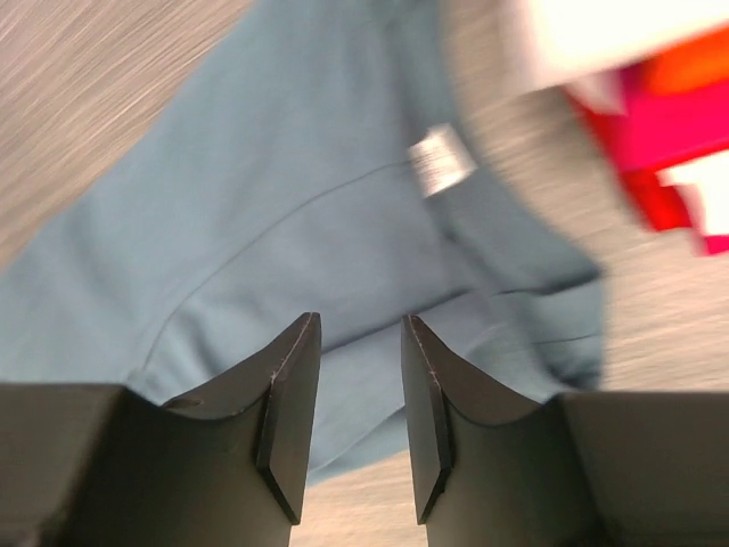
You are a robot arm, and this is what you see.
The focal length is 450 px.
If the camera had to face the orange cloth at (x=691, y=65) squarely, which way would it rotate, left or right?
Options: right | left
right
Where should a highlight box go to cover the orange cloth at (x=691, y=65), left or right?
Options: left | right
right
